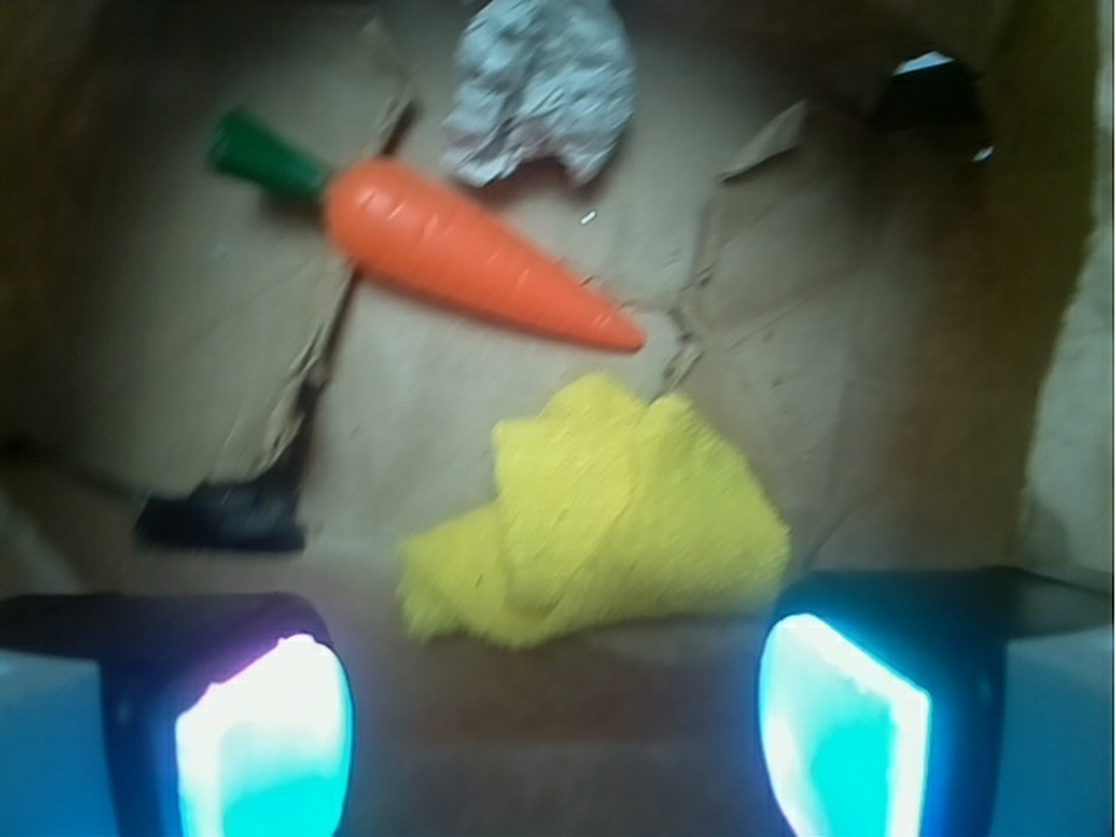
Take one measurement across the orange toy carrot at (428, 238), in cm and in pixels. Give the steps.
True size ≈ 3.1 cm
Edges: (403, 288), (452, 192)
Apparent size = √((452 - 403)² + (288 - 192)²) = 108 px
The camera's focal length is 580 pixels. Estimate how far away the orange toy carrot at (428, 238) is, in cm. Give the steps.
Depth = focal length · true size / apparent size = 580 · 3.1 / 108 = 16.6 cm
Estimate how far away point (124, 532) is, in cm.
17.7
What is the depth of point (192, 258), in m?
0.18
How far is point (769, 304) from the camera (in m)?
0.18
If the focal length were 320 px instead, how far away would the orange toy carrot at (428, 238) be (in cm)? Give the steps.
Depth = focal length · true size / apparent size = 320 · 3.1 / 108 = 9.2 cm
